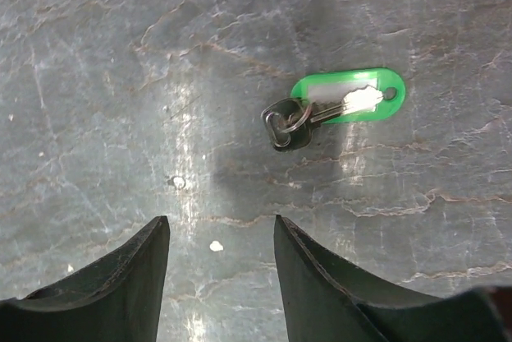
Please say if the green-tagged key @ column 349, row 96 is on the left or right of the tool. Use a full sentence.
To reach the green-tagged key @ column 349, row 96, the hand has to go right.
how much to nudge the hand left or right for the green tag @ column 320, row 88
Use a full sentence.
I need to move sideways to line up with the green tag @ column 320, row 88, and the move is 45 mm right.
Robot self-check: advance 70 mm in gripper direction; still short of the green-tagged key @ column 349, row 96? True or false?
false
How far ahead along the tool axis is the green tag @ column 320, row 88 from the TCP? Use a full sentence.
The along-axis distance from the fingertips to the green tag @ column 320, row 88 works out to 52 mm.
